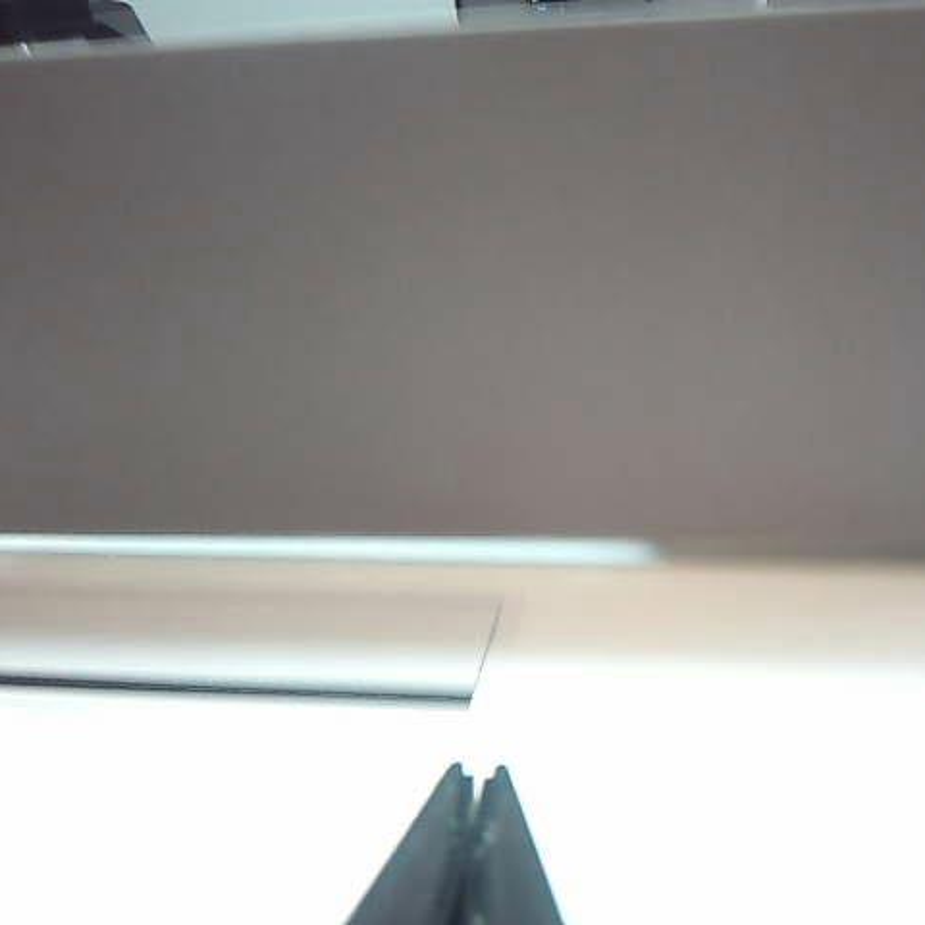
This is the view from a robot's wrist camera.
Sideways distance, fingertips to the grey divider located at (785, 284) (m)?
It comes to 0.121 meters right.
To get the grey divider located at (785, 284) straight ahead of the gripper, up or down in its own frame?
The gripper should go down.
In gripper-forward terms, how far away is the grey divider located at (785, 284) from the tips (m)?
0.391 meters.
